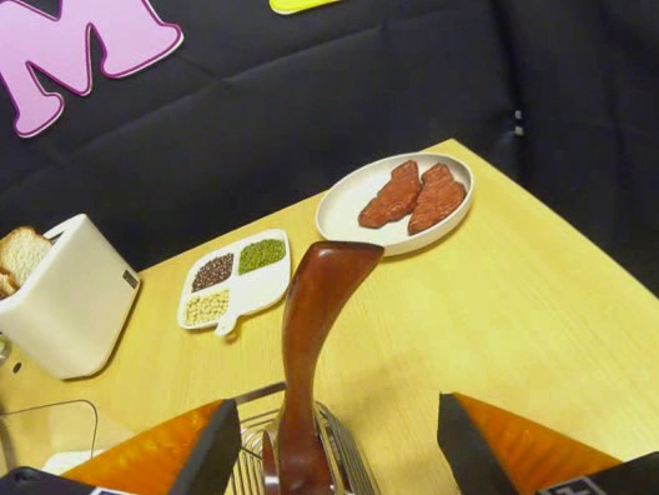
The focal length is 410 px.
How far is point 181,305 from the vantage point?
477 mm

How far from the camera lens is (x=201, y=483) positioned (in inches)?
3.62

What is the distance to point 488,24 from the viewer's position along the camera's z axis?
62.3 cm

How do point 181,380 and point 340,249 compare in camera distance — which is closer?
point 340,249

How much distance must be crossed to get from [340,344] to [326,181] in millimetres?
453

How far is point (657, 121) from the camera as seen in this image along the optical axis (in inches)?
17.64

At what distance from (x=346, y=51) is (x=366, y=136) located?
0.594 feet

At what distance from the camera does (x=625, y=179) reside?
0.564m

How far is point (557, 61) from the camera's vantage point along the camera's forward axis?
0.560 meters

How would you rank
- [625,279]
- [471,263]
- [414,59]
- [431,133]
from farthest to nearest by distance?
[431,133], [414,59], [471,263], [625,279]

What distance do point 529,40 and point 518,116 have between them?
0.206 m

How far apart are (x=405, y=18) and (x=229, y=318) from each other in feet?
2.044

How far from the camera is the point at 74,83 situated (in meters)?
0.524

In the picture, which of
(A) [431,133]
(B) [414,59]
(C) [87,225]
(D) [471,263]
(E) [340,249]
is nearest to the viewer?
(E) [340,249]

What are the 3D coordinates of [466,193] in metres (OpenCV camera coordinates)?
(0.150, -0.066, 0.417)

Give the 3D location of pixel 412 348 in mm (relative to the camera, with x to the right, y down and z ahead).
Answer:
(67, 92, 308)

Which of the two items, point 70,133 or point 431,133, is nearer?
point 70,133

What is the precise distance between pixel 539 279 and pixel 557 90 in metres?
0.526

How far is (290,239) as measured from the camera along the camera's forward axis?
1.717ft

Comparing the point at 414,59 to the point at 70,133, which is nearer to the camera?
the point at 70,133

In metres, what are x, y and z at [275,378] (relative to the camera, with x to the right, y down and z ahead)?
(-0.049, 0.134, 0.343)

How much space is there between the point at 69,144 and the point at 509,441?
753mm

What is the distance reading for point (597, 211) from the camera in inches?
26.09
